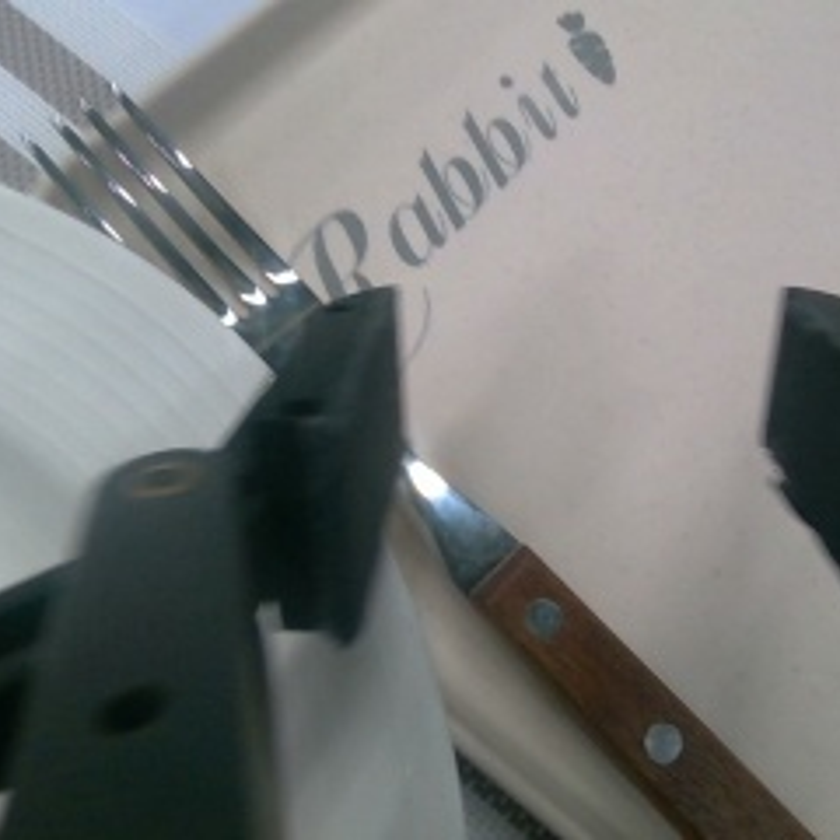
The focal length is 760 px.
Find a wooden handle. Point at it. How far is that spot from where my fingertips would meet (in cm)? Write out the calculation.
Where the fingertips would meet: pixel (572, 387), depth ≈ 10.8 cm
Wooden handle: pixel (712, 796), depth ≈ 11.7 cm
Ahead = object depth - fingertip depth = 11.7 - 10.8 = 0.9 cm
Right of the fingertips ≈ 2.2 cm
Down from the fingertips ≈ 6.3 cm
Straight-line distance = sqrt(ahead^2 + right^2 + down^2) = sqrt(0.9^2 + 2.2^2 + 6.3^2) = 6.7 cm
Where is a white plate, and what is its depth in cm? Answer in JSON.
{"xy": [12, 358], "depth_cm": 10.7}
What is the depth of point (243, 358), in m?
0.11
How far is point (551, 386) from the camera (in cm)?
14.6
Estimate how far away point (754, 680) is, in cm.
13.5
